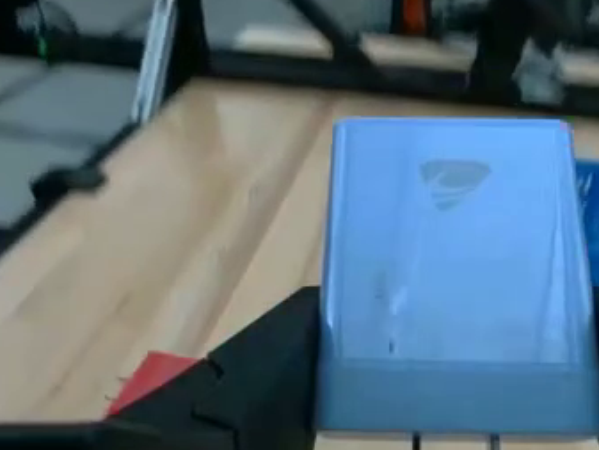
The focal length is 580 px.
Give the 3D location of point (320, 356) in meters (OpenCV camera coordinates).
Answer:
(0.004, 0.021, 0.093)

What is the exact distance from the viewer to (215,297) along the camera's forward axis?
1.391ft

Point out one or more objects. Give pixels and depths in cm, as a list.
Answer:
- light blue block (452, 251): 9.4 cm

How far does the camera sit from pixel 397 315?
0.092 m

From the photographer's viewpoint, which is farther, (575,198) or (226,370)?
(575,198)

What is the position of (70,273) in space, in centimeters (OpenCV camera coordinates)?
(-16.5, 3.5, 45.6)

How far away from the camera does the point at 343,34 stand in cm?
64.2

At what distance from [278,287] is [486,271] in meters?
0.341

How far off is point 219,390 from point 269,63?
674 mm

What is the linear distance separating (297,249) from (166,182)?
15.7cm

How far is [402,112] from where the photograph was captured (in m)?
0.625

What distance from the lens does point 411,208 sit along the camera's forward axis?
9.8cm

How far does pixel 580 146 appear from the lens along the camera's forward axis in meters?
0.552

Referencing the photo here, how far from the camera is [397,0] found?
2.427 metres

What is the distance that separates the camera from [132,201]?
1.713 ft

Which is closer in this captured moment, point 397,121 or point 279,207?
point 397,121

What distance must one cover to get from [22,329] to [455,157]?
0.384 metres

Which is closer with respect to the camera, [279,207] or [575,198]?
[575,198]
